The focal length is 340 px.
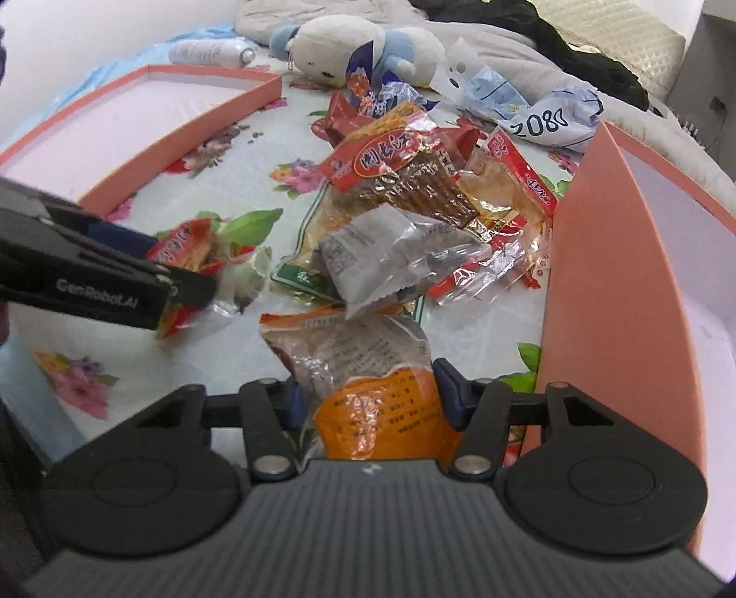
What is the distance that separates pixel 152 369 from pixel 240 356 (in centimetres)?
5.4

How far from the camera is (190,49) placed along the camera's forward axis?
451 millimetres

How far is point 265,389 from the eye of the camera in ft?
0.299

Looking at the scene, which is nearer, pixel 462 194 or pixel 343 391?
pixel 343 391

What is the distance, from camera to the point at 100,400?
0.138m

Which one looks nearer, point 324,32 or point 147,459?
point 147,459

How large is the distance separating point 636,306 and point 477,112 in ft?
1.314

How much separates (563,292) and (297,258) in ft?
0.584

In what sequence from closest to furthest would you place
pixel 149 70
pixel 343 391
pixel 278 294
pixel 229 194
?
pixel 343 391 < pixel 278 294 < pixel 229 194 < pixel 149 70

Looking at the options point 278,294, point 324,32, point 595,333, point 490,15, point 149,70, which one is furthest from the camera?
point 490,15

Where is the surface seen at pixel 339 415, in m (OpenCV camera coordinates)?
(-0.010, 0.040, 0.099)

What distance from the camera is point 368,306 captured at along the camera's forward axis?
13.1cm

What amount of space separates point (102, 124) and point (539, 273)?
0.558 m

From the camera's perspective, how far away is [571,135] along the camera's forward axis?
377 millimetres

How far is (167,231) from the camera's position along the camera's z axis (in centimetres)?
22.4

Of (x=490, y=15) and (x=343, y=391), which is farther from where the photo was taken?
(x=490, y=15)

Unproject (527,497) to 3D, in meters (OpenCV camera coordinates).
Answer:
(0.026, 0.035, 0.045)

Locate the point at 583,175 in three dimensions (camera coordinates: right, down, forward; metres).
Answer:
(0.179, -0.094, 0.241)

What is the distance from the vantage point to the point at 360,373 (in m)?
0.111

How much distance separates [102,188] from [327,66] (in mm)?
324

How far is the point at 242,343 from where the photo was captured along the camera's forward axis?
7.07 inches

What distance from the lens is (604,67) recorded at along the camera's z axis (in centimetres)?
52.3

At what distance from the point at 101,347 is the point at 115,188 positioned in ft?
0.478
